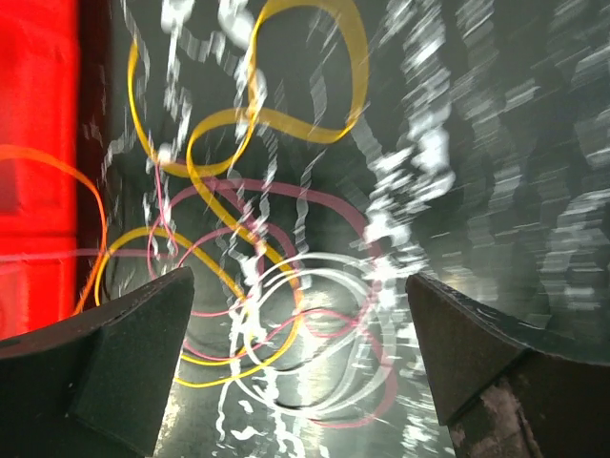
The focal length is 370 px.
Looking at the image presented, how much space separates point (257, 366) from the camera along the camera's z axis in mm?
268

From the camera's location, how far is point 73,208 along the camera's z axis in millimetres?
225

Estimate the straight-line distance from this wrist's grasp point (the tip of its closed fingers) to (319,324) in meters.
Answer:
0.132

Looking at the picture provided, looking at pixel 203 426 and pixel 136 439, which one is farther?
pixel 203 426

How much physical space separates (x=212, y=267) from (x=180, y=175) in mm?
68

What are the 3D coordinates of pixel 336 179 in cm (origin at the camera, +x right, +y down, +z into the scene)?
(2.2, -3.8, 26.8)

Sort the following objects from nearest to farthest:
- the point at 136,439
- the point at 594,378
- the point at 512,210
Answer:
the point at 594,378, the point at 136,439, the point at 512,210

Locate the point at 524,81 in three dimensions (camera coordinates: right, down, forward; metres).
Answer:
(0.166, -0.115, 0.279)

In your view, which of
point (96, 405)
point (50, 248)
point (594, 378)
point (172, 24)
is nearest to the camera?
point (594, 378)

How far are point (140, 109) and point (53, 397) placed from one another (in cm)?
23.0

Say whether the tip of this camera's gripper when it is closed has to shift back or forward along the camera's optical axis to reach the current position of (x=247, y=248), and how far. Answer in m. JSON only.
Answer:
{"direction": "forward", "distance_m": 0.114}

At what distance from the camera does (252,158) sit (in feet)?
0.856

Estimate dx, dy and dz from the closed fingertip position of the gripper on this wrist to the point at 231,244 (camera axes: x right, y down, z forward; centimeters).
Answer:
(-5.1, -1.1, 11.3)

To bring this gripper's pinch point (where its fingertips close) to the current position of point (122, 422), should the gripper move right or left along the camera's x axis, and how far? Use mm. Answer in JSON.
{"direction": "left", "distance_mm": 43}

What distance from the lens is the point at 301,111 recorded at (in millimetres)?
263

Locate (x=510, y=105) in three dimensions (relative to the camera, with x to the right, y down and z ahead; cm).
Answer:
(15.5, -9.6, 27.9)

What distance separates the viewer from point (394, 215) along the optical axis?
10.77 inches

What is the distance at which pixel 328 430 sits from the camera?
0.906 feet

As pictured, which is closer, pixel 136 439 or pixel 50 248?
pixel 136 439

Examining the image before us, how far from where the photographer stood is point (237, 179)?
26.1 cm

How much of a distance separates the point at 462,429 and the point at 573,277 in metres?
0.264

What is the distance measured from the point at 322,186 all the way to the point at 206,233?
8.8 cm

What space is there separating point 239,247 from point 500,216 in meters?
0.198

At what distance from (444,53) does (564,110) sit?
105 millimetres

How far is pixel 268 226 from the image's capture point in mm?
264

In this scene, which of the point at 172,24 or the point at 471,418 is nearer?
the point at 471,418

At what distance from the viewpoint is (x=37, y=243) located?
0.207 m
